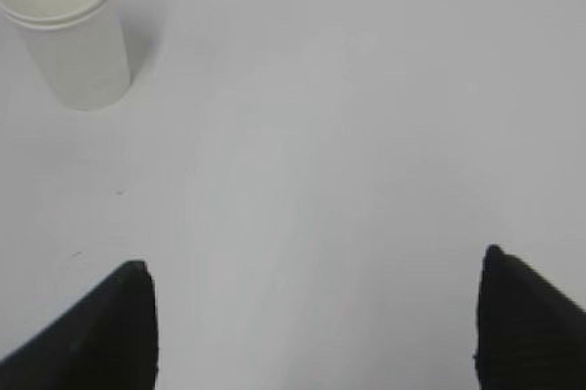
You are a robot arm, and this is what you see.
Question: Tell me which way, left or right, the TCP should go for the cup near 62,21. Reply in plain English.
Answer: To grasp the cup near 62,21, the jaws have to slide left.

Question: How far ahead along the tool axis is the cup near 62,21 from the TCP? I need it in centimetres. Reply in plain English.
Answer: The remaining forward travel before the fingers are even with the cup near 62,21 is 29 centimetres.

